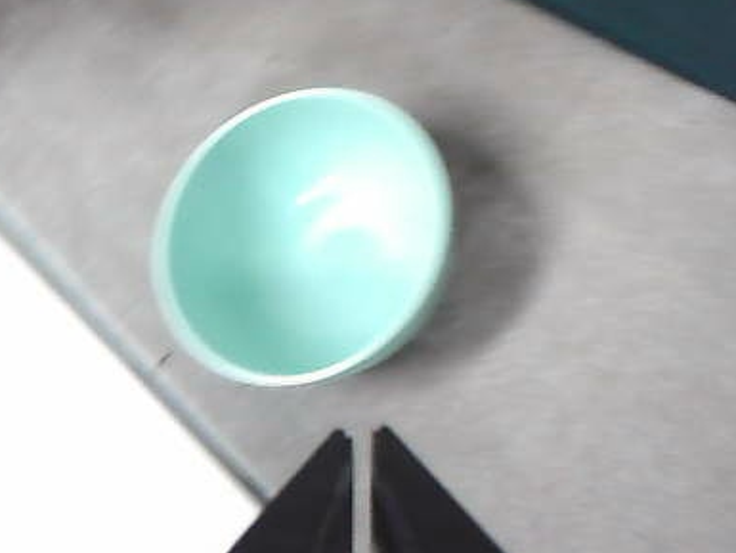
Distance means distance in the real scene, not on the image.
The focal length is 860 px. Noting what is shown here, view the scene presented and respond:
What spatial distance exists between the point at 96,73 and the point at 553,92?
248 mm

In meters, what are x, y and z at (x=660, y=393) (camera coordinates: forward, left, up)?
(0.318, -0.106, -0.042)

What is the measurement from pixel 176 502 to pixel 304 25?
233mm

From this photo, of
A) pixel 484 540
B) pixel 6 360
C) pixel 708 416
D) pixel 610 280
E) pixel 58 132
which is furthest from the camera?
pixel 58 132

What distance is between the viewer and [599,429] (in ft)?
1.054

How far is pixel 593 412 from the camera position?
324mm

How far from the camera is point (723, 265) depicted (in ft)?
1.060

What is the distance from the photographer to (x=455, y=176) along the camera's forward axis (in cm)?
37.2

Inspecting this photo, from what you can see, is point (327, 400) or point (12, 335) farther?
point (12, 335)

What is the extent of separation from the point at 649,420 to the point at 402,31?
0.207 m

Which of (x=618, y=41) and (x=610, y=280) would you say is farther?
(x=618, y=41)

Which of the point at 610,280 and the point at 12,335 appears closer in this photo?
the point at 610,280

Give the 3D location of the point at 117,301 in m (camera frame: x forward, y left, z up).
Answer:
(0.414, 0.121, -0.012)

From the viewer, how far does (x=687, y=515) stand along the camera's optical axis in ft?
0.995

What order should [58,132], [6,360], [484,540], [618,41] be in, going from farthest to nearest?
1. [58,132]
2. [6,360]
3. [618,41]
4. [484,540]

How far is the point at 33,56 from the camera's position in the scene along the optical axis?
0.484 meters

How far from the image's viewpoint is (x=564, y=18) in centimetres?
37.4

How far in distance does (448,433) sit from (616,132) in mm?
140

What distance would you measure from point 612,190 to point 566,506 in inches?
4.88

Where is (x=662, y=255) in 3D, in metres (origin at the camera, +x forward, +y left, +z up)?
(0.332, -0.113, 0.008)

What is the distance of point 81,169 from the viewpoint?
0.447 meters

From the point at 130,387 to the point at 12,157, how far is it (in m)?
0.158

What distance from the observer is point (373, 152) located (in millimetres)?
355
